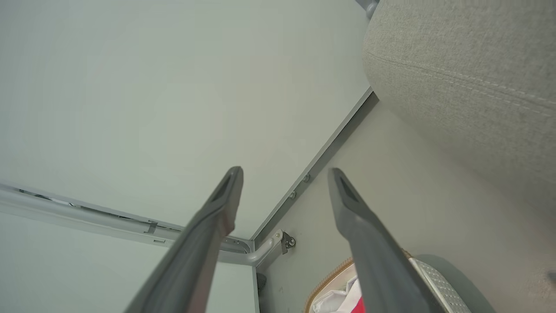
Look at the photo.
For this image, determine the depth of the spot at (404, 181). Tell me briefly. It's about 53.1 cm away.
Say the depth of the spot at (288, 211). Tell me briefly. That's 92.7 cm.
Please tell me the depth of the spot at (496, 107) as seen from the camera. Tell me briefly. It's roughly 15.9 cm from the lens.
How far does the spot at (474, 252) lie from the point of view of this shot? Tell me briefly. 36.5 cm or so.
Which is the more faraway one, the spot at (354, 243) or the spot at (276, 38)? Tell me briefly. That's the spot at (276, 38).
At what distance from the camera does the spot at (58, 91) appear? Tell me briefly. Somewhere near 50.3 cm.
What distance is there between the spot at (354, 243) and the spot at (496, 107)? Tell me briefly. Looks like 17.9 cm.
